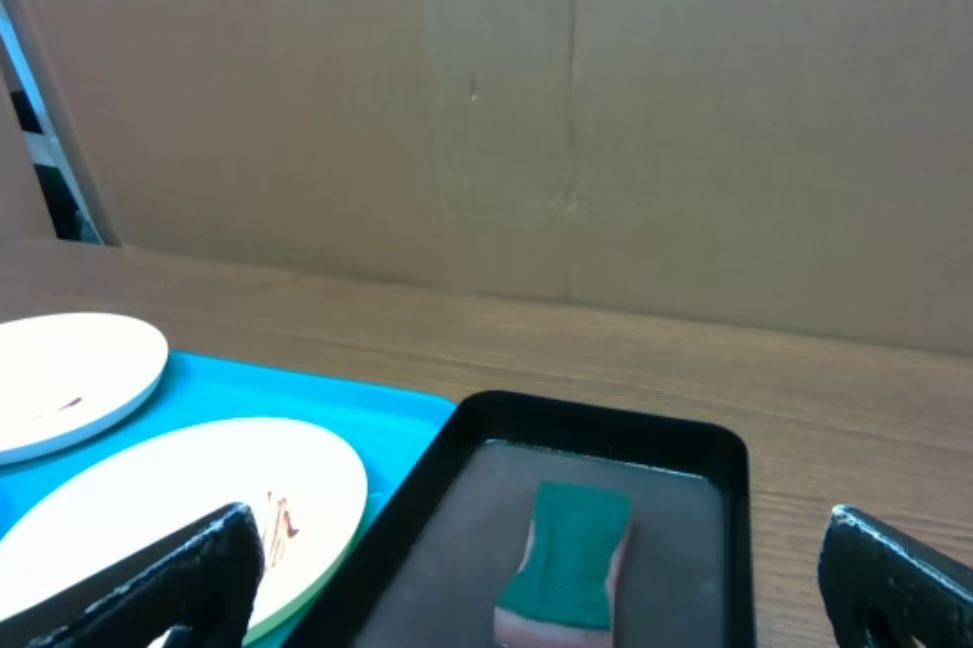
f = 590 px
Question: left or right: which way does the sponge at x=555, y=602 go to reach the turquoise tray at x=388, y=420?
Answer: left

Question: Is the black tray at x=411, y=591 right or left of the gripper's fingertips from this viewpoint?
Answer: left

Question: Does the black tray at x=411, y=591 lie closer to the camera than the turquoise tray at x=388, y=420, or farther from it?
Answer: closer

Question: Should the gripper go up or down in the frame to retreat from the sponge at x=555, y=602?
Answer: up

